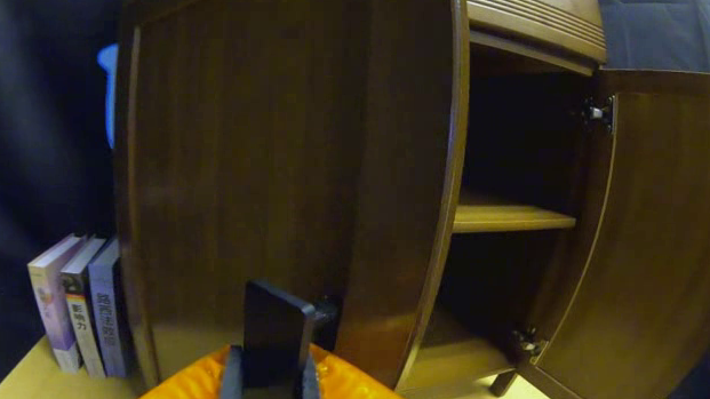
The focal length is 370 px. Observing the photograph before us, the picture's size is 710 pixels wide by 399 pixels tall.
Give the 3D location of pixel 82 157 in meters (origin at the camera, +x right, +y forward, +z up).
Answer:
(-0.510, 0.549, 0.089)

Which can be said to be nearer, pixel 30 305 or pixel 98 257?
pixel 98 257

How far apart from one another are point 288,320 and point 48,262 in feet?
1.47

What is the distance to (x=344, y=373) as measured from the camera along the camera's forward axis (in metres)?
0.11

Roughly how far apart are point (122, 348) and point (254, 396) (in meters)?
0.44

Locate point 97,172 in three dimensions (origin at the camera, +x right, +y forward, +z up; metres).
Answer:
(-0.484, 0.569, 0.056)

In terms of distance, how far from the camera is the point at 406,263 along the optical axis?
12.4 centimetres

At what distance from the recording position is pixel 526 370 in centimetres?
39.3

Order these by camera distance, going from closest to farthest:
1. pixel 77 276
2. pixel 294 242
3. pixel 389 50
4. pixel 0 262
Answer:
pixel 389 50 < pixel 294 242 < pixel 77 276 < pixel 0 262

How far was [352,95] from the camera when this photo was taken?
12.6 centimetres

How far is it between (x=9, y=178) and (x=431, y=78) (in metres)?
0.78

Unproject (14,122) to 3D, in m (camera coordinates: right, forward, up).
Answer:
(-0.636, 0.455, 0.164)

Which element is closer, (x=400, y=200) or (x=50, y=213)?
(x=400, y=200)

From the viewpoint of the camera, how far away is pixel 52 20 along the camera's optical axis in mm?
447

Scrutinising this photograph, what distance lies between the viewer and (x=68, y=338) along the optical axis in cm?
36.8

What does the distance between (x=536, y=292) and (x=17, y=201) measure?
0.90 metres

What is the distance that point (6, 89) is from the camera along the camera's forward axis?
1.403ft

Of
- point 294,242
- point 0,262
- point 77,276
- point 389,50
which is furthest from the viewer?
point 0,262

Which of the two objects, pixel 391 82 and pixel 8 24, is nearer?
pixel 391 82

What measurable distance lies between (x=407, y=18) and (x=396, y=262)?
9.3 centimetres

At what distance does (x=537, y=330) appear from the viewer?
40.0 cm

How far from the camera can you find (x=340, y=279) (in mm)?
142

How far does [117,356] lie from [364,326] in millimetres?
468
